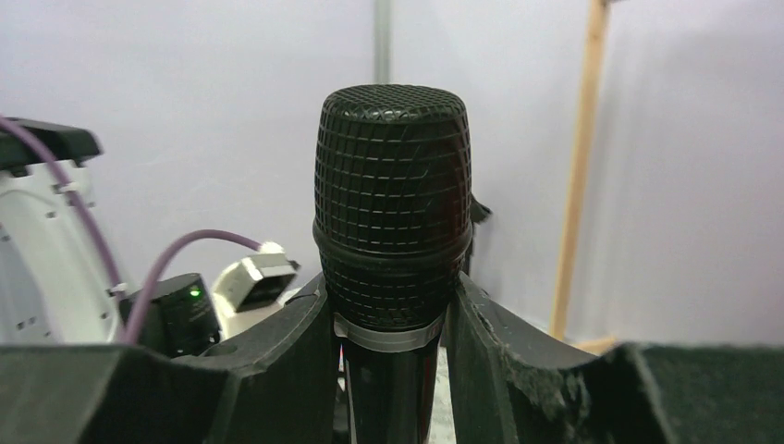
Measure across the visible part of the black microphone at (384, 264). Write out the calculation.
True size ≈ 3.7 cm
Edges: (322, 264), (461, 264)
Size in pixels = 461 − 322 = 139 px
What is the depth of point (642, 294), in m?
0.668
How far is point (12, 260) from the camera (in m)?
0.368
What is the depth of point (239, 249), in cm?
88.1
